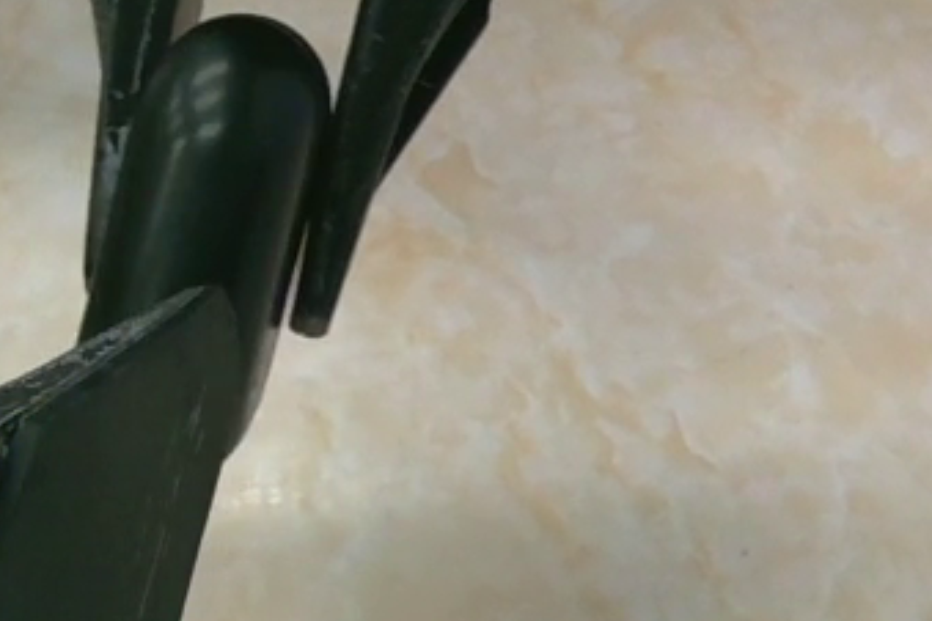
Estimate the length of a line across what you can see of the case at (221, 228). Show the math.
Physical span ≈ 2.4 cm
Opposite edges: (114, 200), (292, 248)
Span in the image = √((292 − 114)² + (248 − 200)²) = 184 px
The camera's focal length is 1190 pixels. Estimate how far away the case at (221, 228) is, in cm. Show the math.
Depth = focal length × physical span ÷ span in the image = 1190 × 2.4 ÷ 184 = 15.5 cm
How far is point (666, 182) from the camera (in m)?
0.51
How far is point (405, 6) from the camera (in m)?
0.17
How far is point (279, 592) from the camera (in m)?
0.38
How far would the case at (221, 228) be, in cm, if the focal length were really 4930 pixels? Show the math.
Depth = focal length × physical span ÷ span in the image = 4930 × 2.4 ÷ 184 = 64.3 cm
